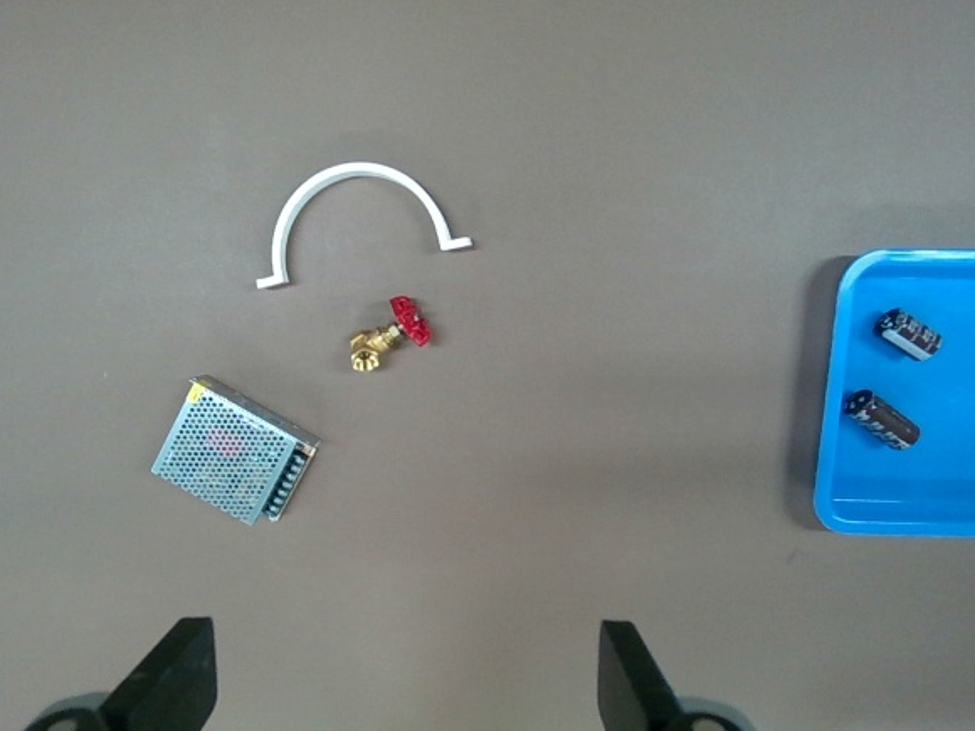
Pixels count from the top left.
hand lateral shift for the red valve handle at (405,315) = left 2.7 cm
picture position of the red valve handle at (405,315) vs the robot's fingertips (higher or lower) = higher
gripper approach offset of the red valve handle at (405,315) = 42.2 cm
